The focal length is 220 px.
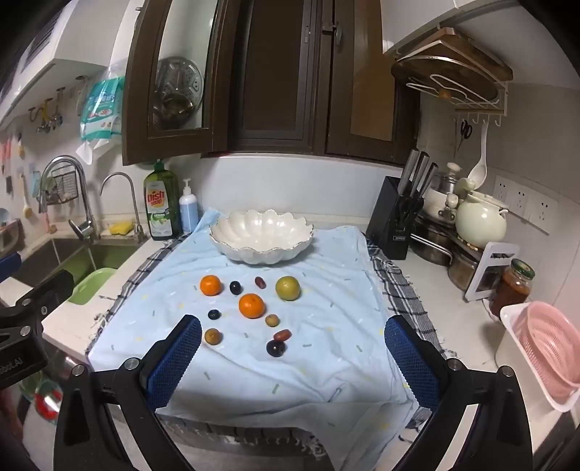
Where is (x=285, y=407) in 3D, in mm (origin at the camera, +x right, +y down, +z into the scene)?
(-10, 205, 237)

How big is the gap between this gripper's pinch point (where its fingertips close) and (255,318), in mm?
284

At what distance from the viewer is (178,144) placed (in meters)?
0.503

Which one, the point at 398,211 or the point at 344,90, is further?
the point at 344,90

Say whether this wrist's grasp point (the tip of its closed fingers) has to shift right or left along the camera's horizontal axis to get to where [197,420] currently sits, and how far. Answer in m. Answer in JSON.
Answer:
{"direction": "left", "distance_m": 0.123}

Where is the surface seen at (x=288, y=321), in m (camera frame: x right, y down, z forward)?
(-0.009, 0.129, 0.388)

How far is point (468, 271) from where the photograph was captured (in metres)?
0.461

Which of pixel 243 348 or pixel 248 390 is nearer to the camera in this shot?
pixel 248 390

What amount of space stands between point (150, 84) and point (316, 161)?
21.65 inches

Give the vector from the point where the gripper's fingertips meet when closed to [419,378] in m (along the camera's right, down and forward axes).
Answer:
(0.050, 0.016, -0.061)

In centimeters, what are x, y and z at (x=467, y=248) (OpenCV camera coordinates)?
(44.1, -0.2, 44.0)

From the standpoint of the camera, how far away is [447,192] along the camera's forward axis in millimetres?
562

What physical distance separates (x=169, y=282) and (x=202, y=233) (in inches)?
10.83

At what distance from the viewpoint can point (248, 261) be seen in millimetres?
519

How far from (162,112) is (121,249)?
495 mm

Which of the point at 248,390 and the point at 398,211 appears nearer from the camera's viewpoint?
the point at 248,390

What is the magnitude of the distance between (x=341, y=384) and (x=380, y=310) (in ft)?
0.649

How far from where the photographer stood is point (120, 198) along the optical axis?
679 mm

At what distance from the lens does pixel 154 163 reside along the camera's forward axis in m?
0.628

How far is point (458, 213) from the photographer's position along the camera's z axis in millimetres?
470

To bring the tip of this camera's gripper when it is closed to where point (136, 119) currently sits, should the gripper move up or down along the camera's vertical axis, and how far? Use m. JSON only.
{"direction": "up", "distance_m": 0.347}

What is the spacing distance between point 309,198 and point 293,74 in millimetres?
492

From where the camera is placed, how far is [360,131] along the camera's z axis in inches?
27.25

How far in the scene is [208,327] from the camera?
0.357m

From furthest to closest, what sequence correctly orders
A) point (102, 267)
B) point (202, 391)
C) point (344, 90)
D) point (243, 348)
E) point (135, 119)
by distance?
point (102, 267)
point (344, 90)
point (135, 119)
point (243, 348)
point (202, 391)

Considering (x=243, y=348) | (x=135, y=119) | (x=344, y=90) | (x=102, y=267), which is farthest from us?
(x=102, y=267)

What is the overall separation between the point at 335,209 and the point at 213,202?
16.52 inches
